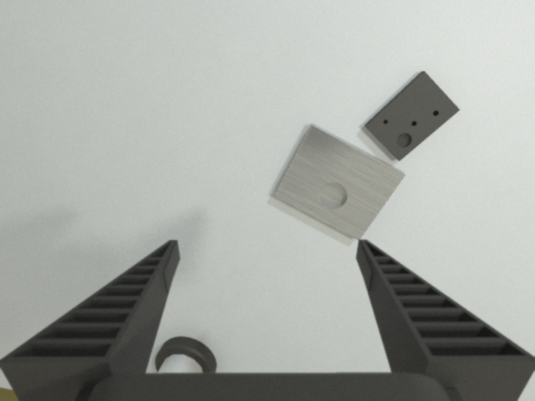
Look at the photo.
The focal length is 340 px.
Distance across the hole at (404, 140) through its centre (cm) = 1.4
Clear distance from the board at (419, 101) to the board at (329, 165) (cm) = 0.8
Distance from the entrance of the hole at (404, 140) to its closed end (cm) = 0.5
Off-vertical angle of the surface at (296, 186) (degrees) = 90
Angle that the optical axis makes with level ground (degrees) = 67
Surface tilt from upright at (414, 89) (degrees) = 89
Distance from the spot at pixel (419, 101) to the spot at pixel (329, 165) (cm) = 10.4
